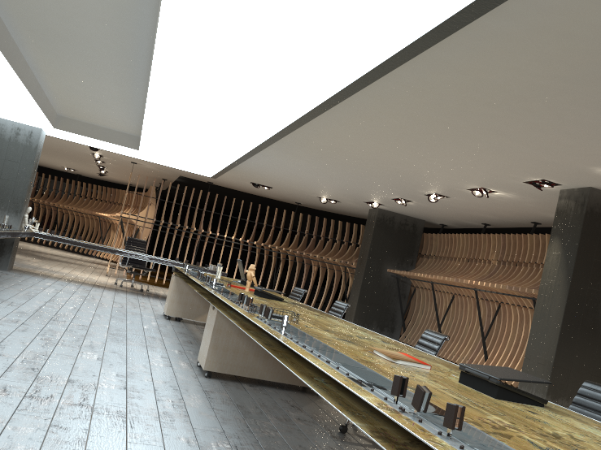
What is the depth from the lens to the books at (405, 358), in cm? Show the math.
Edge pixels: (373, 351), (431, 366)
True size across the line of sight ~ 30.6 cm
Size in pixels = sqrt((431 - 373)**2 + (366 - 351)**2) = 60 px
Focal length ~ 720 px
Depth = focal length * true size / size in pixels = 720 * 30.6 / 60 = 367.2 cm
